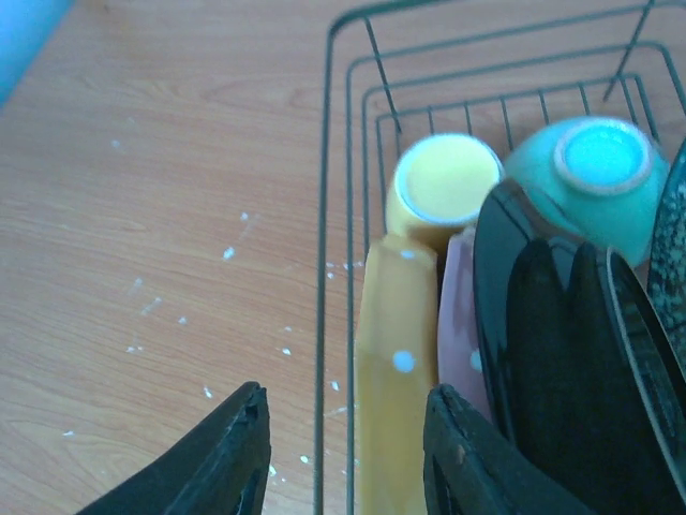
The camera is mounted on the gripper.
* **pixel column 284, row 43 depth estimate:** 47cm
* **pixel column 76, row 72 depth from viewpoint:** 55cm
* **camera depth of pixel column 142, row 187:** 44cm
